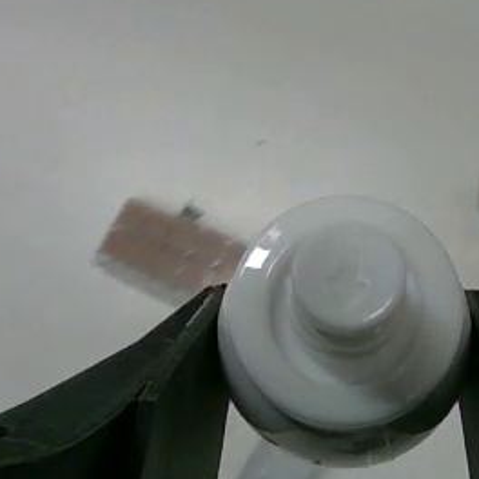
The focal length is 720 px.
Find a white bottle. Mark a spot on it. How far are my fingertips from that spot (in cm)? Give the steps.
Where the fingertips would meet: at (342, 304), depth ≈ 14.9 cm
White bottle: at (342, 314), depth ≈ 10.2 cm
Forward = object depth - fingertip depth = 10.2 - 14.9 = -4.7 cm
Right of the fingertips ≈ 0.0 cm
Down from the fingertips ≈ -0.5 cm
Total distance = √(forward² + right² + down²) = √((-4.7)² + 0.0² + (-0.5)²) = 4.7 cm
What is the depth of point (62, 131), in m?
0.531
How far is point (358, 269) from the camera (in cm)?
10.5
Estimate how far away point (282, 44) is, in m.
0.537
